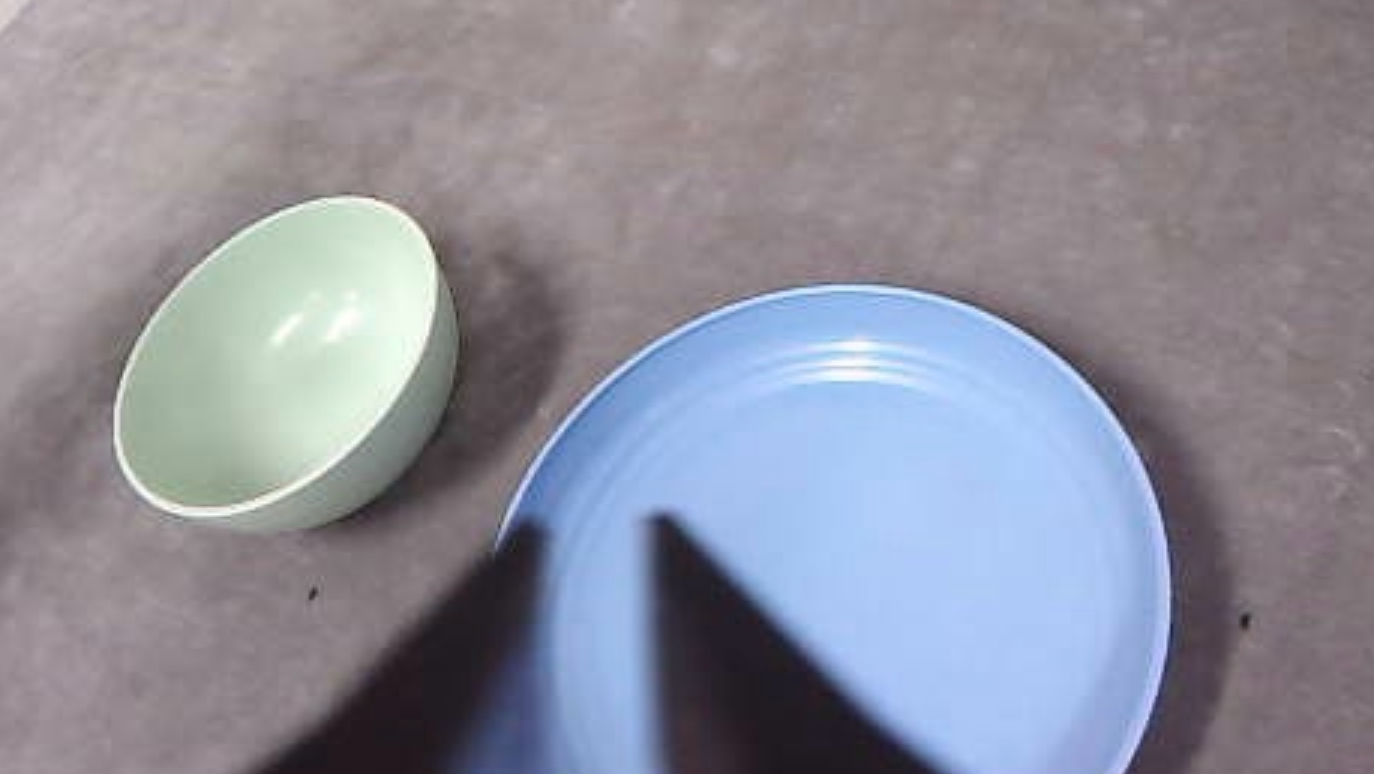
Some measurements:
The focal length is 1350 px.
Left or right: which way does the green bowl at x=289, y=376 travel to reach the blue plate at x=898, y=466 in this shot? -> Right
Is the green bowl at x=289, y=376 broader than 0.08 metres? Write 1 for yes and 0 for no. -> 1
